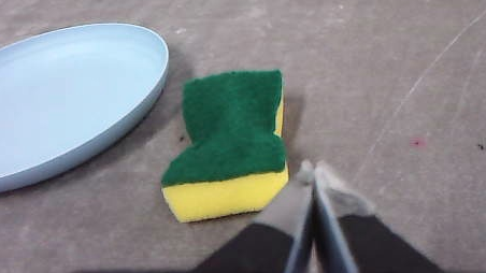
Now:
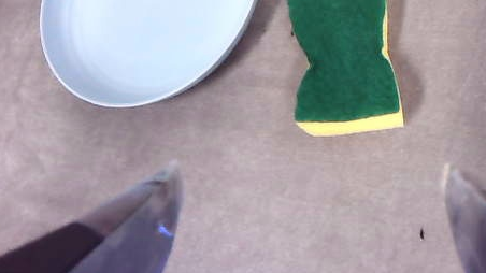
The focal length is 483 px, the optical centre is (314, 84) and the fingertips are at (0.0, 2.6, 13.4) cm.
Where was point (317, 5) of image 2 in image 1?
[213, 90]
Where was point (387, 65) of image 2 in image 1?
[277, 137]
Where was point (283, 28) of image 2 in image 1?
[173, 135]
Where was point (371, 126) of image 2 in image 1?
[250, 194]
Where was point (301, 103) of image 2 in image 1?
[175, 167]
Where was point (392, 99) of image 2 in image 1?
[278, 156]
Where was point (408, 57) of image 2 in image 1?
[301, 153]
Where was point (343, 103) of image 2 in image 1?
[222, 161]
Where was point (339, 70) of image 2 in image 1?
[223, 138]
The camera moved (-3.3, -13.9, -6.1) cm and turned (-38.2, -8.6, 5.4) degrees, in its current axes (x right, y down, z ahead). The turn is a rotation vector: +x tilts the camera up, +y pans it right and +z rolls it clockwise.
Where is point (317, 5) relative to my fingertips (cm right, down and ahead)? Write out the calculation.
Match in image 1: (213, 90)
Lens distortion: small
Without the rotation = (213, 90) rotated by (38.2, 8.6, -5.4) degrees = (257, -272)
Parallax in y = -272 - 5 = -277 px
Pixels from centre = -272 - 84 = -356 px
Depth = (focal length * move down - pixels from centre * move ahead) / parallax = (483 * (-13.9) - (-356) * (-6.1)) / (-277) = (-6713.7 - 2171.6) / (-277) = -8885.3 / (-277) = 32.1 cm
Right of the camera = (x - centre x) * depth / focal length = (317 - 314) * 32.1 / 483 = 0.2 cm
Down from the camera = (y - centre y) * depth / focal length = (5 - 84) * 32.1 / 483 = -5.3 cm
Offset = (right, down, depth) - fingertips = (0.2, -5.3, 32.1) - (0.0, 2.6, 13.4) = (0.2, -7.9, 18.7) cm
Between the fingers? no
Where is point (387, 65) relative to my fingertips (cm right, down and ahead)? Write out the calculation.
Match in image 1: (277, 137)
Lens distortion: small
Without the rotation = (277, 137) rotated by (38.2, 8.6, -5.4) degrees = (341, -217)
Parallax in y = -217 - 65 = -282 px
Pixels from centre = -217 - 84 = -301 px
Depth = (focal length * move down - pixels from centre * move ahead) / parallax = (483 * (-13.9) - (-301) * (-6.1)) / (-282) = (-6713.7 - 1836.1) / (-282) = -8549.8 / (-282) = 30.3 cm
Right of the camera = (x - centre x) * depth / focal length = (387 - 314) * 30.3 / 483 = 4.6 cm
Down from the camera = (y - centre y) * depth / focal length = (65 - 84) * 30.3 / 483 = -1.2 cm
Offset = (right, down, depth) - fingertips = (4.6, -1.2, 30.3) - (0.0, 2.6, 13.4) = (4.6, -3.8, 16.9) cm
Between the fingers? no
